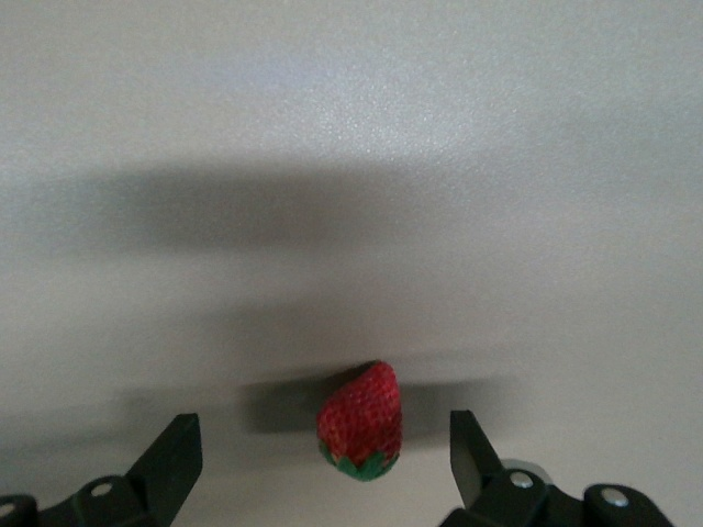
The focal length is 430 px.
[request] What about the strawberry, within 1.4 cm of the jaw tips? Return a boolean.
[reply] False
